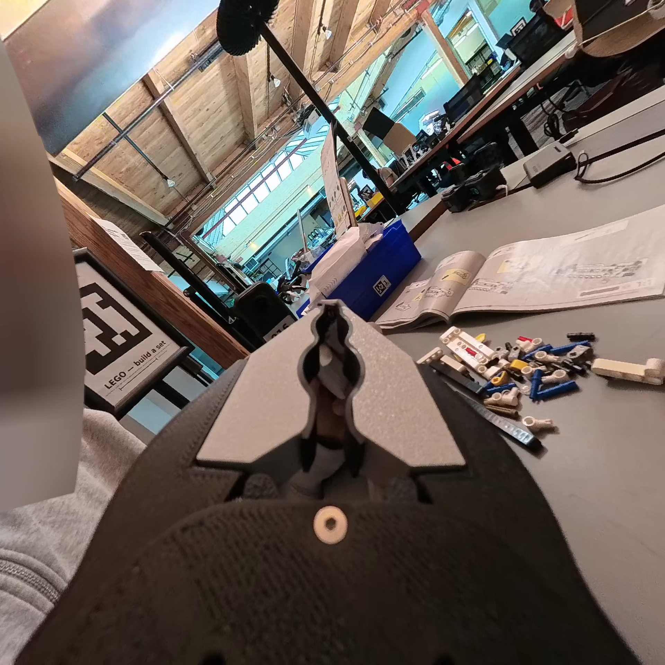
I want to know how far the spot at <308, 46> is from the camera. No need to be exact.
422 centimeters
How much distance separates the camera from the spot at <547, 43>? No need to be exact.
277 centimeters
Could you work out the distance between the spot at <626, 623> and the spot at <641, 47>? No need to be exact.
200 centimeters
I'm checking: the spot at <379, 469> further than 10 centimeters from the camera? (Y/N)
N
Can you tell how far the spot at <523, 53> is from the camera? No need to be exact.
292 centimeters
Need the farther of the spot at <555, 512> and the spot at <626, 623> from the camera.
The spot at <555, 512>
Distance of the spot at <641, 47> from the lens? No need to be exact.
114 centimeters
